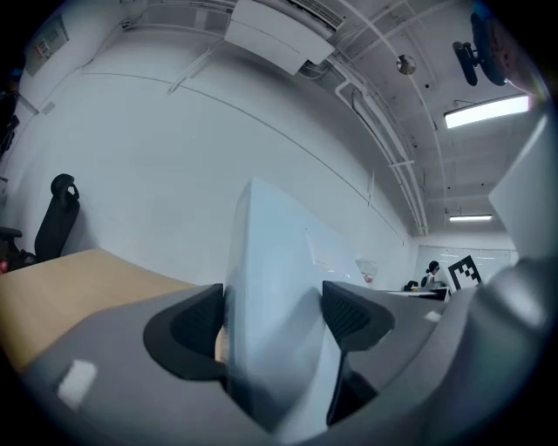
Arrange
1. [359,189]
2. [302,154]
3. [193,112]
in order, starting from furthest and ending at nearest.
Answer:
[359,189] > [302,154] > [193,112]

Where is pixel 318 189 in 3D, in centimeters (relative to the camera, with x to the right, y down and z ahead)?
(40.1, -31.0, 123.2)

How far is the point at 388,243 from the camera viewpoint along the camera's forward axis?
2102 mm

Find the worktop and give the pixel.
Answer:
(78,279)

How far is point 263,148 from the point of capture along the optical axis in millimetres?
979

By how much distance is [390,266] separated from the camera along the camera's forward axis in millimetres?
2215

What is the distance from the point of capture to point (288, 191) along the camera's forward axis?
3.535 ft

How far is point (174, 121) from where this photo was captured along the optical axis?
0.662 meters

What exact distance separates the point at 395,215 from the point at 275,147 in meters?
2.945

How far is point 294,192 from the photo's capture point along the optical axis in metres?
1.103

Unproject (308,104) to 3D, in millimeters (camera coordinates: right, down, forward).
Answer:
(365, -1394, 1237)

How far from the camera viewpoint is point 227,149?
851 millimetres

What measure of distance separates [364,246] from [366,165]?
4.122 ft

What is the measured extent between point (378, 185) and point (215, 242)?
8.295ft

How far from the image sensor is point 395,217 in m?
2.315

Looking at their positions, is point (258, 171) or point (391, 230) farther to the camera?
point (391, 230)

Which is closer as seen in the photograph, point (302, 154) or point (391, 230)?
point (302, 154)

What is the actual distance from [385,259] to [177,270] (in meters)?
3.071
